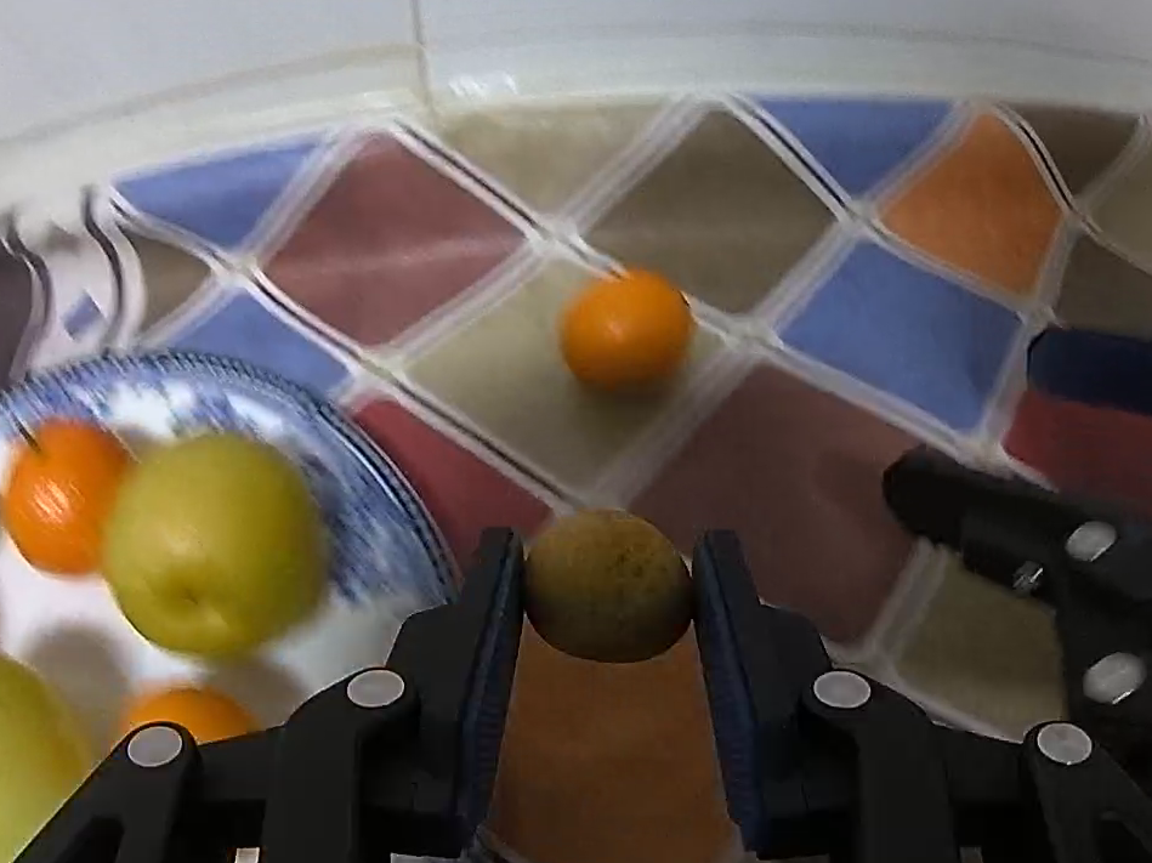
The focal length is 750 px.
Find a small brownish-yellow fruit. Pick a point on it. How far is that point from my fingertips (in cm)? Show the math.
Where the fingertips would meet: pixel (605, 555), depth ≈ 13.1 cm
Small brownish-yellow fruit: pixel (608, 586), depth ≈ 10.7 cm
Ahead = object depth − fingertip depth = 10.7 − 13.1 = -2.4 cm
Right of the fingertips ≈ 0.1 cm
Down from the fingertips ≈ -0.1 cm
Straight-line distance = √(ahead² + right² + down²) = √((-2.4)² + 0.1² + (-0.1)²) = 2.4 cm
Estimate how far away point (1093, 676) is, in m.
0.08
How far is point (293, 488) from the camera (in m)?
0.14
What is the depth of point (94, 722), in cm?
12.7
